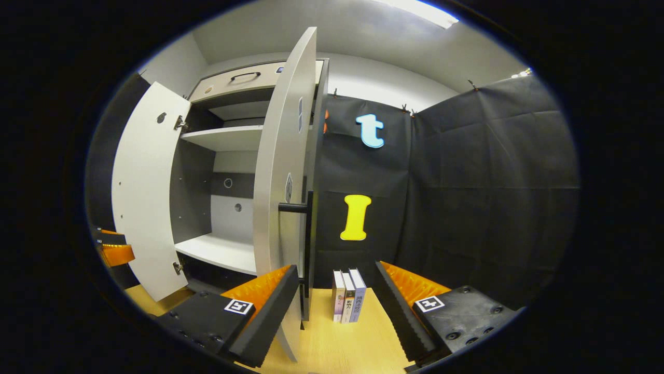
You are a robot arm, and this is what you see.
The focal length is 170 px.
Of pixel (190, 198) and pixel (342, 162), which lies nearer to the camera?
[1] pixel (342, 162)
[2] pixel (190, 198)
[2] pixel (190, 198)
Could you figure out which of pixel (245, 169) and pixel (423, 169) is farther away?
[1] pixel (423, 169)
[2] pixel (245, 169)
[1] pixel (423, 169)
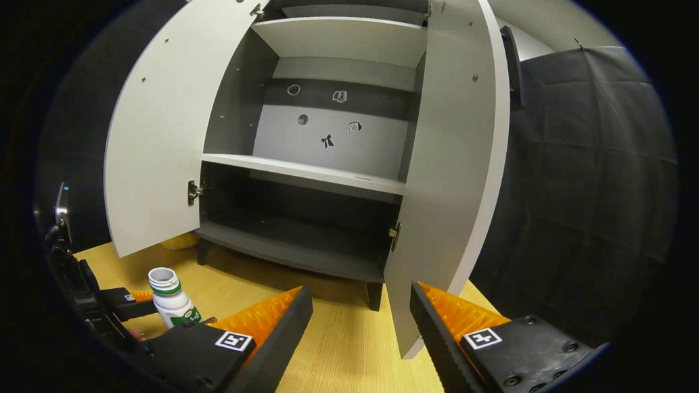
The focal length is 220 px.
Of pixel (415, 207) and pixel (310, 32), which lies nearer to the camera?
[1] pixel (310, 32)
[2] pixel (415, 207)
[2] pixel (415, 207)
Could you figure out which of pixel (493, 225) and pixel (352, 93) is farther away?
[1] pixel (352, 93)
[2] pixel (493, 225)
[2] pixel (493, 225)
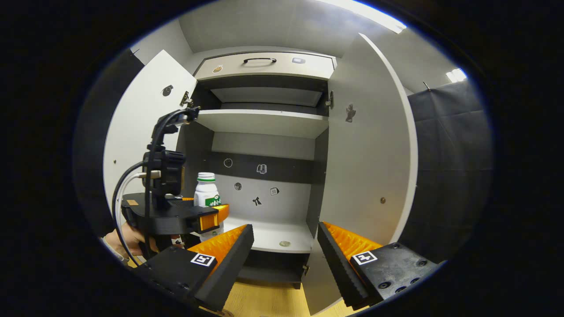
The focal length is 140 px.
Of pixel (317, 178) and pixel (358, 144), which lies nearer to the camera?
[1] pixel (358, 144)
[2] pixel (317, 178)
[1] pixel (358, 144)
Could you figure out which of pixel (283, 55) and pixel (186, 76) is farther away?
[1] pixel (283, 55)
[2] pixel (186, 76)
[1] pixel (283, 55)
